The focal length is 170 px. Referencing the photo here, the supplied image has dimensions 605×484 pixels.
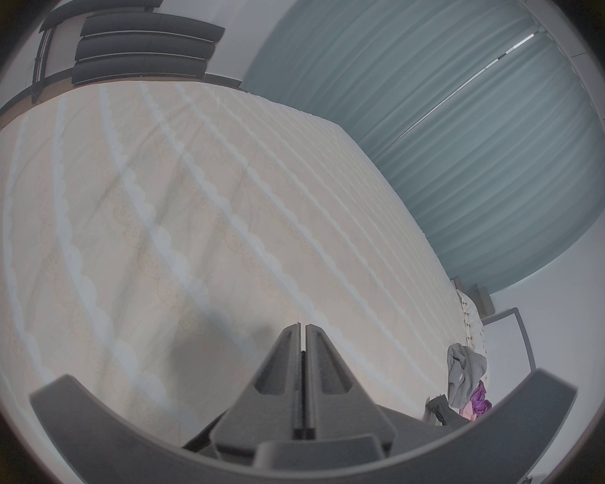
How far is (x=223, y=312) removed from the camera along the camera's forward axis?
12.9 cm

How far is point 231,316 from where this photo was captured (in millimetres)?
132

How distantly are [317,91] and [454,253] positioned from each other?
181.3 centimetres

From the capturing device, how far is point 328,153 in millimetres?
487

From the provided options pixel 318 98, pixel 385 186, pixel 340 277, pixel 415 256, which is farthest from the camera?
pixel 318 98

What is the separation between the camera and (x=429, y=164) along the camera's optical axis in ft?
3.285

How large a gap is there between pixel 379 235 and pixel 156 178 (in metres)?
0.445

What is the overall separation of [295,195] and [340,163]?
32.7 cm

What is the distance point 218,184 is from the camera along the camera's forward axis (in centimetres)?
18.5

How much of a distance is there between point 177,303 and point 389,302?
1.082ft

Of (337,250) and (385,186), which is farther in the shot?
(385,186)

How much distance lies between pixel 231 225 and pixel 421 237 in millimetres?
977

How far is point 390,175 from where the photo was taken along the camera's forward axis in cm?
118.4

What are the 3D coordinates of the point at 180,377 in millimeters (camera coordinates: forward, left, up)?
(85, 88, -97)

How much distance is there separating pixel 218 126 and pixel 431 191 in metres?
1.421

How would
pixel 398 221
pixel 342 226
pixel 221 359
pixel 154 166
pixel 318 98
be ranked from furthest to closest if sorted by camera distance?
1. pixel 318 98
2. pixel 398 221
3. pixel 342 226
4. pixel 154 166
5. pixel 221 359

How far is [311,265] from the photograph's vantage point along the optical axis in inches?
8.52

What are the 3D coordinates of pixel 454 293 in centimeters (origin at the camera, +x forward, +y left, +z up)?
(91.0, -106.7, -35.9)

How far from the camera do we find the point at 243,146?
0.816 ft

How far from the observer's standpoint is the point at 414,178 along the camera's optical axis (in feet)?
3.612

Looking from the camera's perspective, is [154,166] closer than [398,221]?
Yes

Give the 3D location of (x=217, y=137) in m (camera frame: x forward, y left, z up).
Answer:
(0.221, 0.132, 0.161)

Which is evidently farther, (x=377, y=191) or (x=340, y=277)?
(x=377, y=191)
